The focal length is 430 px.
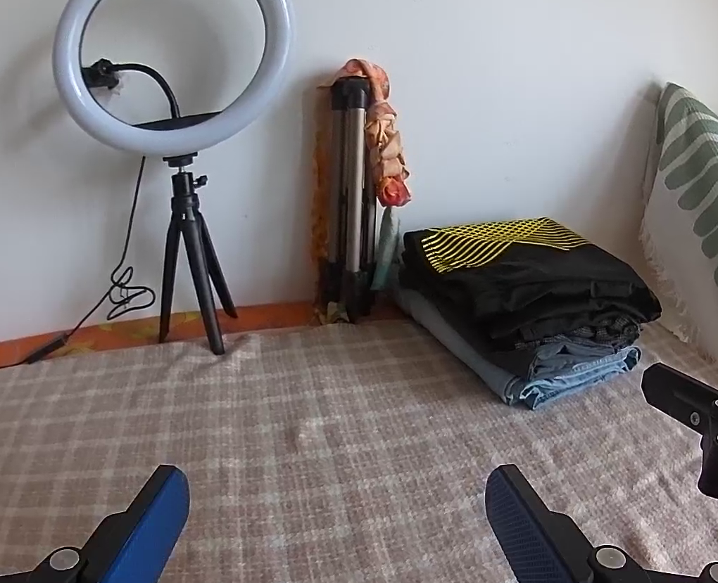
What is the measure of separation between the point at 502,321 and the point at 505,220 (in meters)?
0.30

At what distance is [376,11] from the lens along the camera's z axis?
0.47 m

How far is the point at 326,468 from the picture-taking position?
1.076 ft

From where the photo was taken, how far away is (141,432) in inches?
13.71

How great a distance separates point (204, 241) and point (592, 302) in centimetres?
43.1

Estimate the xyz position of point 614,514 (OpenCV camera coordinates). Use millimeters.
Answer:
(218, 177, 280)

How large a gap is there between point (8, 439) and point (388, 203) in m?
0.50

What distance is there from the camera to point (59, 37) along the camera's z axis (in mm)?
296

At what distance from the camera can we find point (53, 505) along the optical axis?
0.842ft

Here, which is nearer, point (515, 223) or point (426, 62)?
point (426, 62)

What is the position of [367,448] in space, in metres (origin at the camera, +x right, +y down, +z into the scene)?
(0.008, 0.133, 0.351)

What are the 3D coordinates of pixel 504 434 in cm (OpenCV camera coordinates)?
(13.7, 12.9, 37.0)

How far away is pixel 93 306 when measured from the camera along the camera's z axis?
529 millimetres

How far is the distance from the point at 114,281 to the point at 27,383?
18.4 cm

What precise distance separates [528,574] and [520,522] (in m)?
0.01

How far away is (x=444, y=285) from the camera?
477mm

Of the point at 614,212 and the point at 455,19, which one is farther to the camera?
the point at 614,212

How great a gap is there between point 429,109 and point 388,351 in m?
0.32

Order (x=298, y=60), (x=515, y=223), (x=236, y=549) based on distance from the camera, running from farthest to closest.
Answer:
1. (x=515, y=223)
2. (x=298, y=60)
3. (x=236, y=549)

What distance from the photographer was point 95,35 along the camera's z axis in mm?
379

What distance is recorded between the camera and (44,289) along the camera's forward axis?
49.6 cm

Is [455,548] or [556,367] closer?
[455,548]

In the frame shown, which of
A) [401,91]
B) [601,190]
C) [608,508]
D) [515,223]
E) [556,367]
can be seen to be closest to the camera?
[608,508]
